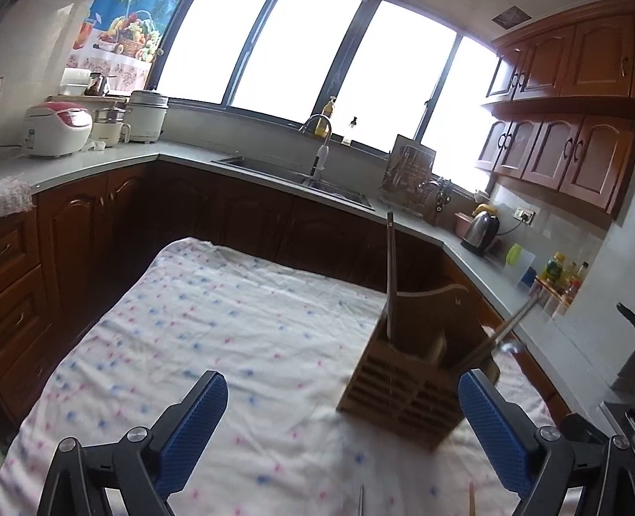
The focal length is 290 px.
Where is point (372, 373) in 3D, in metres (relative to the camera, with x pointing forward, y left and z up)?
(0.281, -0.054, -0.116)

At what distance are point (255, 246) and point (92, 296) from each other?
75.6 centimetres

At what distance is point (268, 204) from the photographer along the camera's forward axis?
1.229 metres

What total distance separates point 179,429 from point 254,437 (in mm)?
231

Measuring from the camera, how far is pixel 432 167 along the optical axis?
167.8 cm

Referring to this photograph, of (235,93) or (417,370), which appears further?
(235,93)

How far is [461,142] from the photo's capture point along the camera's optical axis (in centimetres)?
179.5

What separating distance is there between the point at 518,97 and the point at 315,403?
1673 millimetres

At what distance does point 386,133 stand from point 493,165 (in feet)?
2.330

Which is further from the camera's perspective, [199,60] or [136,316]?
[199,60]

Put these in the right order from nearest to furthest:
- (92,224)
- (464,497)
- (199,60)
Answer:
(464,497) < (92,224) < (199,60)

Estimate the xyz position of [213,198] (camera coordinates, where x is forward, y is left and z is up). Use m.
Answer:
(1.217, 0.451, 0.266)

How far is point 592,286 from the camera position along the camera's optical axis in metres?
0.758

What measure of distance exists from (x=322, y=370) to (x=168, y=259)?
15.26 inches

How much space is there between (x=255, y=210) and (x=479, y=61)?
1896mm

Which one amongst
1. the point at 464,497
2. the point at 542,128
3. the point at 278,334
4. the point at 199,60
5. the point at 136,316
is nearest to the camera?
the point at 464,497

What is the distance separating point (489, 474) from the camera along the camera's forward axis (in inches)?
9.94

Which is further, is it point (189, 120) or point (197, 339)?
point (189, 120)

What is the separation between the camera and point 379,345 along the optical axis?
269 millimetres

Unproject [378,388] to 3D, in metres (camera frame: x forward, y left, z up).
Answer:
(0.282, -0.062, -0.135)

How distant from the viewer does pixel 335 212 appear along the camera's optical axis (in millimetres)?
1243

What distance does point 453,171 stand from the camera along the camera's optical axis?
1858mm

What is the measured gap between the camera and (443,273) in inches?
46.91
